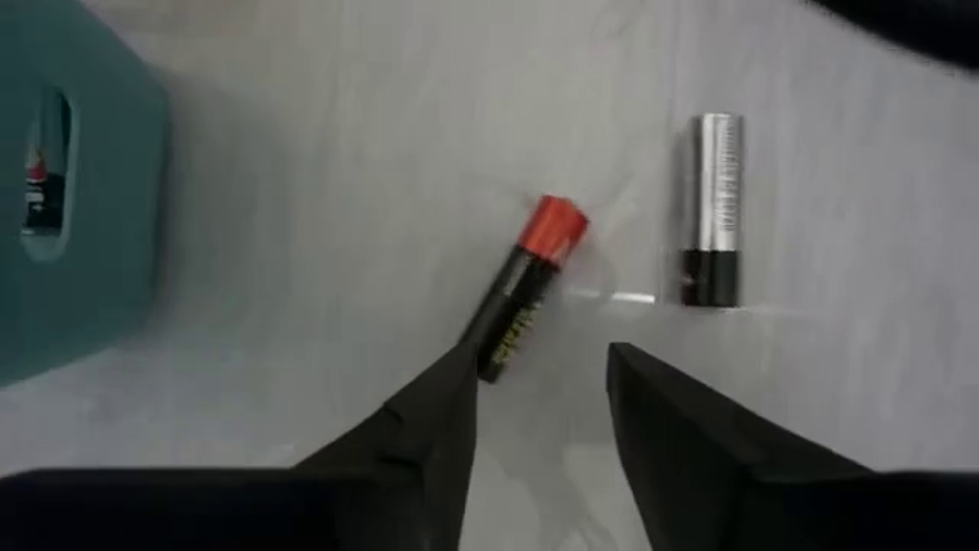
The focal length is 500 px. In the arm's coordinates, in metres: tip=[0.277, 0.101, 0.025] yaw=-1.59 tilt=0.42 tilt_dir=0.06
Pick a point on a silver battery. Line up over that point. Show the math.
Silver battery: pixel (712, 210)
Going straight down, the gripper lands at: (534, 358)
Gap right in the image ≈ 0.043 m
Gap up in the image ≈ 0.037 m
Image right, in the arm's axes = (cos(yaw), sin(yaw)) = (cos(-1.59), sin(-1.59)) = (-0.019, -1.000)
Image up, in the arm's axes = (-sin(yaw), cos(yaw)) = (1.000, -0.019)
Move = gap right × image right + gap up × image up = 0.043 × (-0.019, -1.000) + 0.037 × (1.000, -0.019) = (0.036, -0.044) m
New position = tip + move = (0.277, 0.101) + (0.036, -0.044) = (0.313, 0.057) m
Distance to move = √(0.036² + (-0.044)²) = 0.057 m
Lined up already (within 0.02 m)? 0.057 ≥ 0.02, so no
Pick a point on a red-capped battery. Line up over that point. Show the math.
Red-capped battery: pixel (523, 288)
Going straight down, the gripper lands at: (534, 358)
Gap right in the image ≈ -0.003 m
Gap up in the image ≈ 0.018 m
Image right, in the arm's axes = (cos(yaw), sin(yaw)) = (cos(-1.59), sin(-1.59)) = (-0.019, -1.000)
Image up, in the arm's axes = (-sin(yaw), cos(yaw)) = (1.000, -0.019)
Move = gap right × image right + gap up × image up = -0.003 × (-0.019, -1.000) + 0.018 × (1.000, -0.019) = (0.018, 0.003) m
New position = tip + move = (0.277, 0.101) + (0.018, 0.003) = (0.295, 0.104) m
Distance to move = √(0.018² + 0.003²) = 0.018 m
Lined up already (within 0.02 m)? 0.018 < 0.02, so yes
